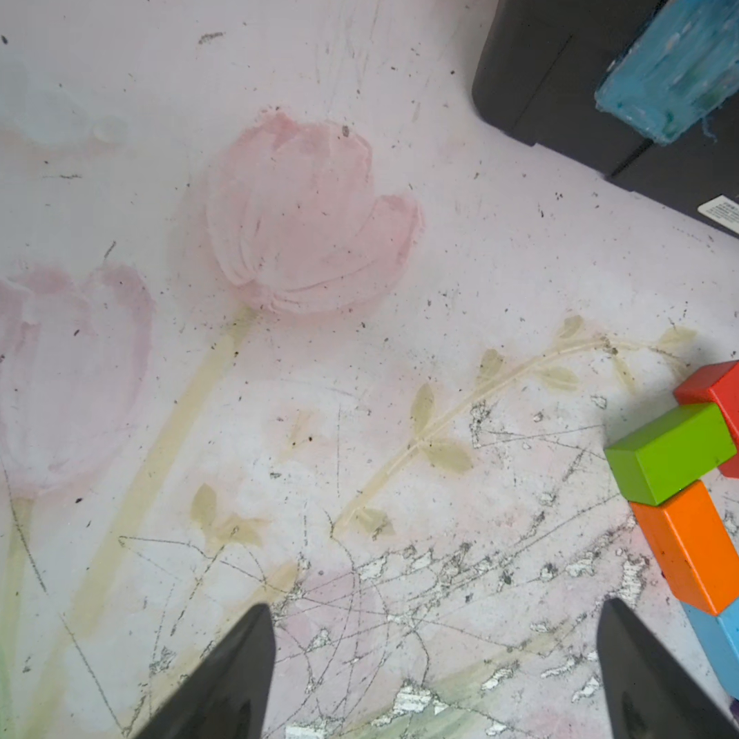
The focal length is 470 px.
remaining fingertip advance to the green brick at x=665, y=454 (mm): 139
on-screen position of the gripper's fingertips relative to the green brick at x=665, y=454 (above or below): below
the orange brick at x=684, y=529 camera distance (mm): 245
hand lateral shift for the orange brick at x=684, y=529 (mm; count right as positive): 129
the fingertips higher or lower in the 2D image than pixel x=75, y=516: lower
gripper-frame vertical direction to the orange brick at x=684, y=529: down
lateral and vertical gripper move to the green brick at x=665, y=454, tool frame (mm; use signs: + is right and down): [121, 64]
